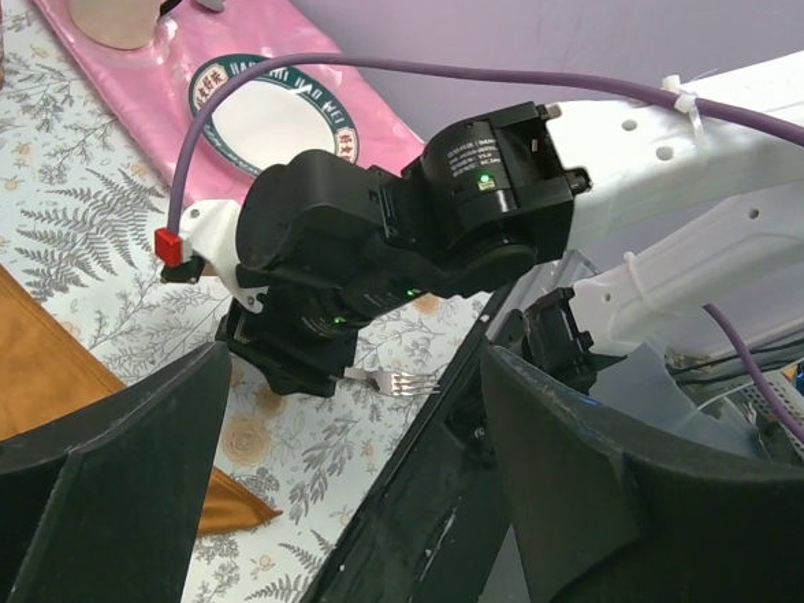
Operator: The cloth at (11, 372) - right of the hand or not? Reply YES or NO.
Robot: NO
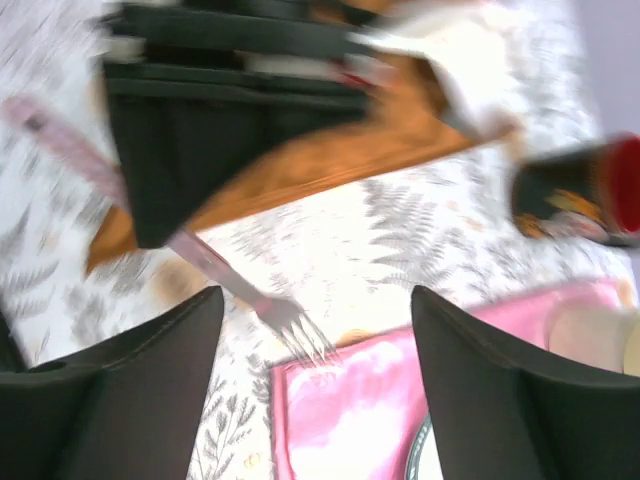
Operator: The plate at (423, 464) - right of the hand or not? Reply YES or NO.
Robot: YES
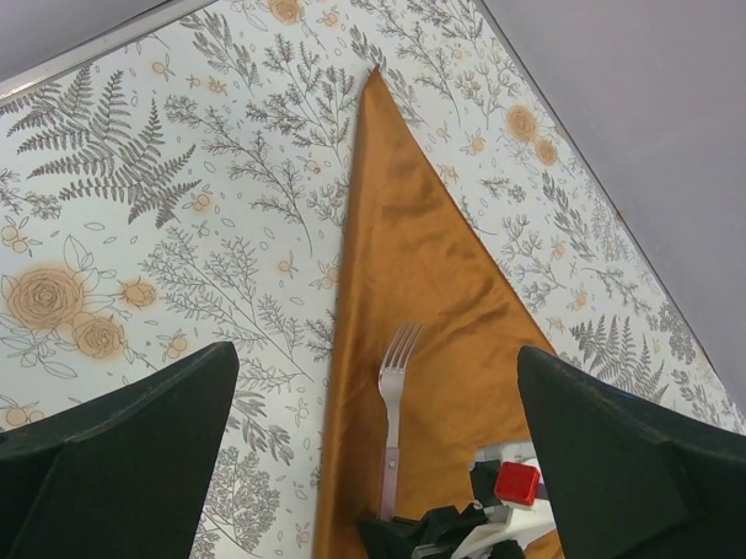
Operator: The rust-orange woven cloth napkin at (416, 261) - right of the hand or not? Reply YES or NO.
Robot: YES
